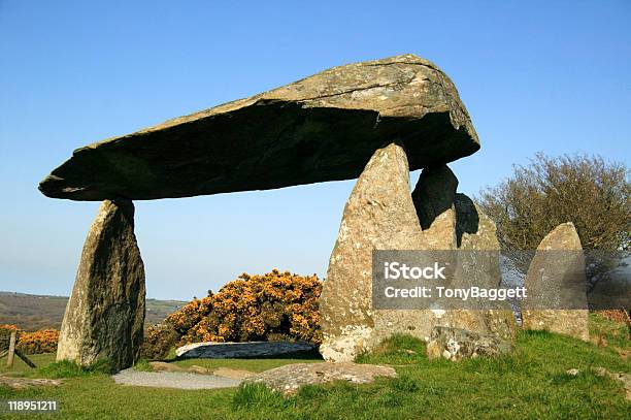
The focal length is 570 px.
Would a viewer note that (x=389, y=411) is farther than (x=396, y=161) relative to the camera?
No

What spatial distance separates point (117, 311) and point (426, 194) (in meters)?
8.80

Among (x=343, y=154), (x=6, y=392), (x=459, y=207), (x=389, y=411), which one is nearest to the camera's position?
(x=389, y=411)

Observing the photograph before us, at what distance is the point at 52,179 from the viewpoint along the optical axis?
549 inches

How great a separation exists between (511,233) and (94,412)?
29.0 m

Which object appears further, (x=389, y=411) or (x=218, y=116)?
(x=218, y=116)

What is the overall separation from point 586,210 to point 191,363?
23.4 m

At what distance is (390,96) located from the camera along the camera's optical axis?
12539 millimetres

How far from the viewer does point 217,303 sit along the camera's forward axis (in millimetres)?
23578

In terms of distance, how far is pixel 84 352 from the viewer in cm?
1371

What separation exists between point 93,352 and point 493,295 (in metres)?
10.7

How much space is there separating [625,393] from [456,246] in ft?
24.6

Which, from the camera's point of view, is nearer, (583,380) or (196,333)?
(583,380)

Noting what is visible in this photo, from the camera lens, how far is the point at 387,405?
7414 millimetres

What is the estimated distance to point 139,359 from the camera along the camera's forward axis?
605 inches

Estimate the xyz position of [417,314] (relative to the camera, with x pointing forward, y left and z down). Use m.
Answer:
(12.38, -2.20, 2.26)

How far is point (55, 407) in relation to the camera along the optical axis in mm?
8750

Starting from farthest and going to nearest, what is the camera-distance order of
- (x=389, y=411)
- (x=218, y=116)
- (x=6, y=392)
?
(x=218, y=116), (x=6, y=392), (x=389, y=411)

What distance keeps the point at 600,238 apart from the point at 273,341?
1889 cm

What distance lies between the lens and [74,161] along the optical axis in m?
13.1

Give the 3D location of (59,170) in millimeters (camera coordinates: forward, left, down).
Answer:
(13609, 6108, -934)

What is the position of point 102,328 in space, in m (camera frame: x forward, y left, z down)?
(14.21, 5.30, 2.95)

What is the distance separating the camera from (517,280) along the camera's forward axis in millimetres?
33375
